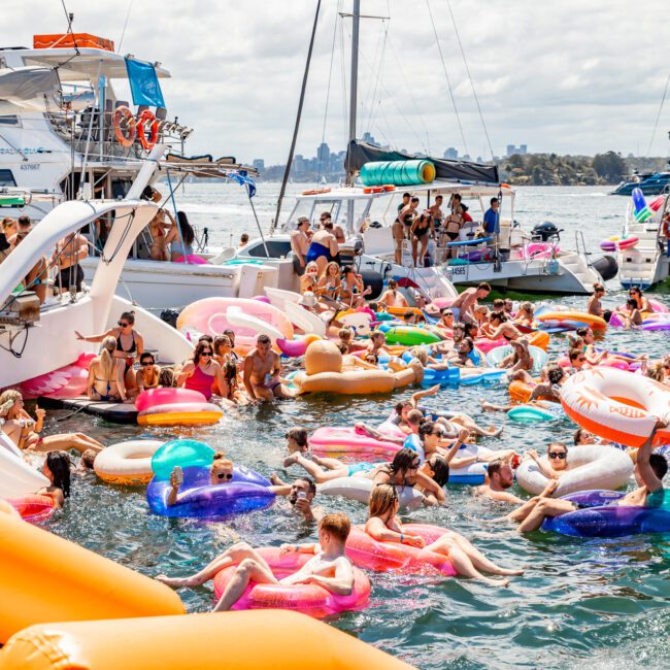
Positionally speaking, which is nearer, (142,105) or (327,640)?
(327,640)

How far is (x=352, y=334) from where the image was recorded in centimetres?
1666

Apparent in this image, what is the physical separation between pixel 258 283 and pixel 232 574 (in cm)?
1229

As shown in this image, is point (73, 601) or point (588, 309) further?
point (588, 309)

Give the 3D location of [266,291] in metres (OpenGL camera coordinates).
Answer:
(-1.35, 0.86, -18.98)

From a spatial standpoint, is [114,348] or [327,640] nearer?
[327,640]

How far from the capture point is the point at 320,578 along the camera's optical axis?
7.02 metres

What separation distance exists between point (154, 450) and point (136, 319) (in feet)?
16.5

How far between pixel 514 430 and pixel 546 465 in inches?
103

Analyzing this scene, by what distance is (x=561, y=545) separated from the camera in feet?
28.9

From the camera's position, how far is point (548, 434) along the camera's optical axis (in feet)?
40.8

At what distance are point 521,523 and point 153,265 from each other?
448 inches

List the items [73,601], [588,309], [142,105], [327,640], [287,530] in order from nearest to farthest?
[327,640] → [73,601] → [287,530] → [142,105] → [588,309]

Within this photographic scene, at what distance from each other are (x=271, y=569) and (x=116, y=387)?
234 inches

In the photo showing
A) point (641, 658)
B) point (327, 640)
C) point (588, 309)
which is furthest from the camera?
point (588, 309)

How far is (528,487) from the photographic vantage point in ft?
32.8

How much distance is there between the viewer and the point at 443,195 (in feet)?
93.2

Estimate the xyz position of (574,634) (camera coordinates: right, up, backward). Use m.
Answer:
(1.77, -2.21, -7.13)

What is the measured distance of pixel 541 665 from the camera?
6.68m

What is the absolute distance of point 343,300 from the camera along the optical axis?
2008cm

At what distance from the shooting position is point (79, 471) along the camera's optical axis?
34.0ft

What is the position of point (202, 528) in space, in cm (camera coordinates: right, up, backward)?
(-122, -178, -891)

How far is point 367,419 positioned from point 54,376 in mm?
4389
